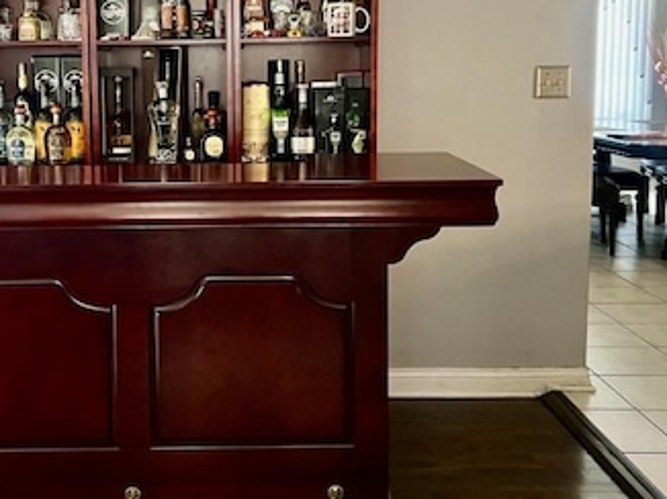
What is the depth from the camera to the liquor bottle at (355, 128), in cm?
338.1
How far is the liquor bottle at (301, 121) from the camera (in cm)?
340.4
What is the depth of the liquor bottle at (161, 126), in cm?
340.8
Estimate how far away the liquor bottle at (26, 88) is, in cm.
345.7
